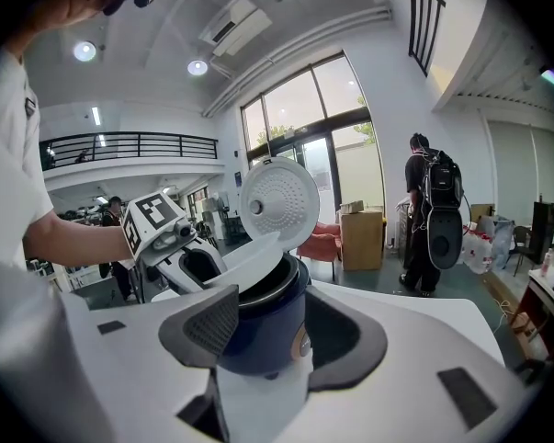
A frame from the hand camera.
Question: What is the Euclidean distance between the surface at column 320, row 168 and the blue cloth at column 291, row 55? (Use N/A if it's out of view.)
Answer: N/A

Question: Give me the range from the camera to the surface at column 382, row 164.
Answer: 2.06 metres.

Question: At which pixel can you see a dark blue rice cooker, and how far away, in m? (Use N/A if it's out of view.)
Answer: column 263, row 324, 0.17 metres

